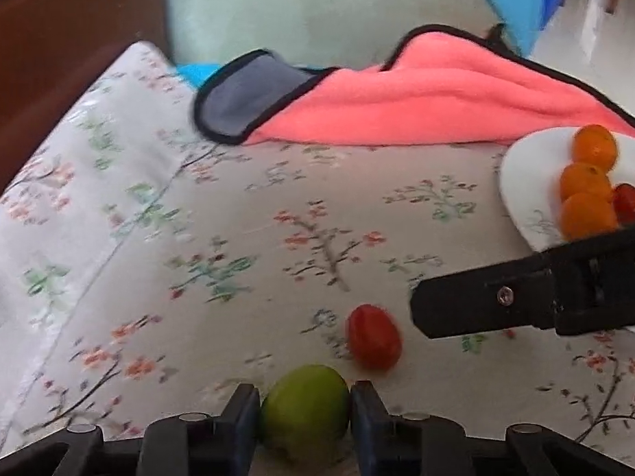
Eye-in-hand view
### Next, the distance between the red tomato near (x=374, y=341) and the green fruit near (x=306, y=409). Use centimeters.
About 5 cm

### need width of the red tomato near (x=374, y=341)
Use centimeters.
About 2 cm

